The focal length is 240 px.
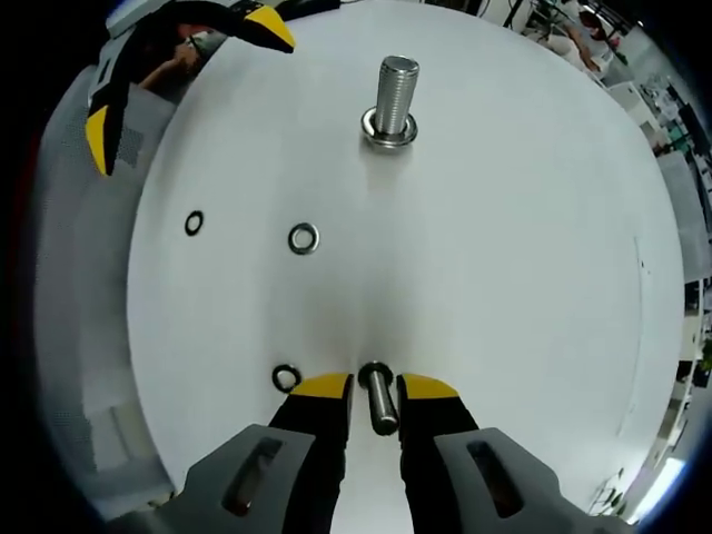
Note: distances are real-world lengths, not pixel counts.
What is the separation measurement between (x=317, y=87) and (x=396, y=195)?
4.85 inches

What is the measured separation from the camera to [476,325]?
0.130m

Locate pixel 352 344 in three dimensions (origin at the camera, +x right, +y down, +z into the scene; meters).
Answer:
(-0.007, 0.040, 0.128)

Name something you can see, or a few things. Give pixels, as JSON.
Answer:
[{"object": "small bolt", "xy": [377, 398]}]

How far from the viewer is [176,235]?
5.26 inches

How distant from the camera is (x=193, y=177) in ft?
0.457

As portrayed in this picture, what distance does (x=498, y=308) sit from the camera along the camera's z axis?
132 millimetres

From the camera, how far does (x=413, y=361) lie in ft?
0.417

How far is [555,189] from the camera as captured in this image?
5.69 inches

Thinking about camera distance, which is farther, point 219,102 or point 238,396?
point 219,102

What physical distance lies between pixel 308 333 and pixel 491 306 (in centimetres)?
11.2

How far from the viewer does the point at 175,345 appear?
4.88 inches

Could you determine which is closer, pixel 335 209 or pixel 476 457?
pixel 476 457

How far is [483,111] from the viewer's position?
151 mm

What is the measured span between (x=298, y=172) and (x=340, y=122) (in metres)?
0.051

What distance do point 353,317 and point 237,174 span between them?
0.415ft

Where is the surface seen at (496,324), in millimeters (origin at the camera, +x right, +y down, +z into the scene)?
(84, 33, 130)
